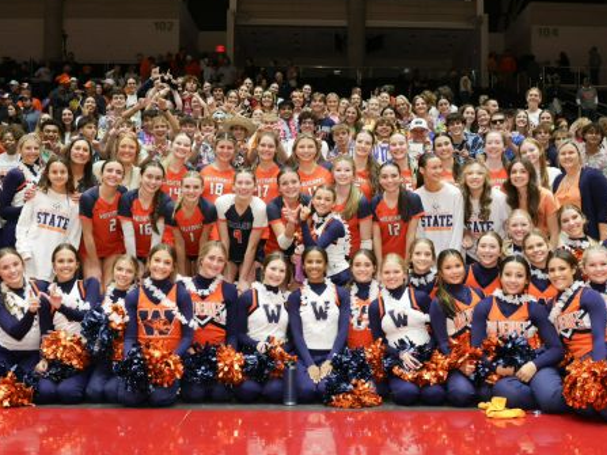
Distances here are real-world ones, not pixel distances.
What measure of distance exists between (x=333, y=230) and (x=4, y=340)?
2.39 meters

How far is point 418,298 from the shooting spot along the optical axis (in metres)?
5.76

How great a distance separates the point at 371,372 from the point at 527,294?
117cm

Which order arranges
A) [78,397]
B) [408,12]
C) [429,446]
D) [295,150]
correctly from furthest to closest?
[408,12]
[295,150]
[78,397]
[429,446]

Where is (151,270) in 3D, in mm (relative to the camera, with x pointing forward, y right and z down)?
(5600, -1015, 291)

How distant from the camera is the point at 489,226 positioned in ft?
21.4

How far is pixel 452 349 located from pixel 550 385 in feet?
2.20

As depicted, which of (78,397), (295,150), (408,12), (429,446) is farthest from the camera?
(408,12)

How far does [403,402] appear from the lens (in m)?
5.51

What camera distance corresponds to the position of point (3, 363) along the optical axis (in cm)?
557

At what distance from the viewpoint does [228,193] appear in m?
6.58

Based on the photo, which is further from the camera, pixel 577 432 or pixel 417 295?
pixel 417 295

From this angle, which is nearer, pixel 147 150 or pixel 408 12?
pixel 147 150

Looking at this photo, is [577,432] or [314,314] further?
[314,314]

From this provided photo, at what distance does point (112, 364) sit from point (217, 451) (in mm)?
1521

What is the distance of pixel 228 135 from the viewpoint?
23.0 ft

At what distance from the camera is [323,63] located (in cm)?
2966

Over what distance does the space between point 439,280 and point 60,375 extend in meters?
2.63

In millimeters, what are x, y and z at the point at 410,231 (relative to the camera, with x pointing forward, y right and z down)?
(6279, 813, 31)

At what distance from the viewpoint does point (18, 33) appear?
25.7m

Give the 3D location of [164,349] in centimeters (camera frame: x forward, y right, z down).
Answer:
(536, -89, 78)

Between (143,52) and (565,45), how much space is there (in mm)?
12807

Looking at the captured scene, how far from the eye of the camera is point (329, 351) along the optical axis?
19.0ft
